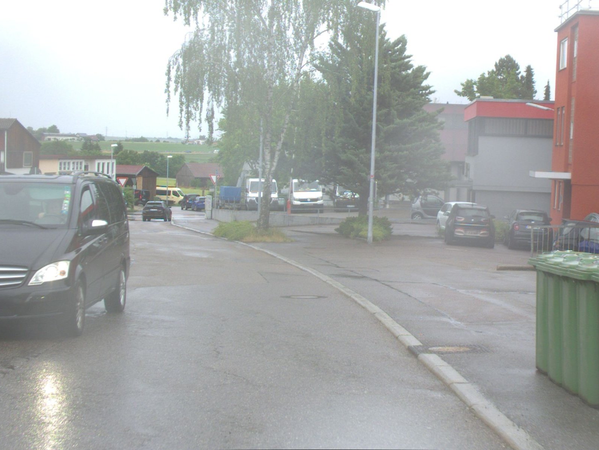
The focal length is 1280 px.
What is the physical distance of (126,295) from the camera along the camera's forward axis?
711 inches

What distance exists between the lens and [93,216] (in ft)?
48.2

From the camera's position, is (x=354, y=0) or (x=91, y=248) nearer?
(x=91, y=248)

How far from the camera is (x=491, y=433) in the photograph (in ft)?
28.3

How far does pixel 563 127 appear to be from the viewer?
6512 centimetres

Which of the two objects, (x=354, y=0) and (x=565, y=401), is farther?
(x=354, y=0)

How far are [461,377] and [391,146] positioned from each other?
38904mm

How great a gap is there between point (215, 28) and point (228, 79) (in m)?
2.33

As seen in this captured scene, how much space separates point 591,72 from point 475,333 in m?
39.3

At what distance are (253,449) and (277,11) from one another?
41.2 m

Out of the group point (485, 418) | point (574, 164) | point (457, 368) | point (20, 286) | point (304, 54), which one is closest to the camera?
point (485, 418)

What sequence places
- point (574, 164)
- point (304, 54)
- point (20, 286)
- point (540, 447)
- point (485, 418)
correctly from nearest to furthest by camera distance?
point (540, 447)
point (485, 418)
point (20, 286)
point (304, 54)
point (574, 164)

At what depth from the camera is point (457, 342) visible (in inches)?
565

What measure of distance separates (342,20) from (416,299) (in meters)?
28.2

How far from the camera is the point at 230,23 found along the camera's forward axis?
48.3 meters

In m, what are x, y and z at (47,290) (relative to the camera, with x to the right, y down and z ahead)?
(-2.81, 0.73, 14.35)

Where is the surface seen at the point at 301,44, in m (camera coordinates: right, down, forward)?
(0.07, -6.81, 48.76)

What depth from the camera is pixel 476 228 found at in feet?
155

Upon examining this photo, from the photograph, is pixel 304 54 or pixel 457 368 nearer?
pixel 457 368

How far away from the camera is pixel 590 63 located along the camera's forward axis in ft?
172

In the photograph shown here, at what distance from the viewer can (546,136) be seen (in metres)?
65.1

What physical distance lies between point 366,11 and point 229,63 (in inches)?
243

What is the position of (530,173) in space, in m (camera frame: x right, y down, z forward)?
(11.80, -2.59, 65.31)
